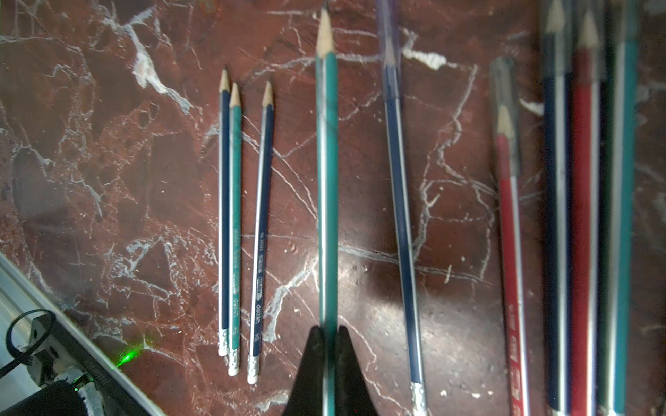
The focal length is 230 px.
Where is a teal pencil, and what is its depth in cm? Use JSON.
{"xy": [234, 103], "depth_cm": 14.6}
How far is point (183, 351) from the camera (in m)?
0.189
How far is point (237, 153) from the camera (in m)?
0.151
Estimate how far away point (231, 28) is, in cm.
14.8
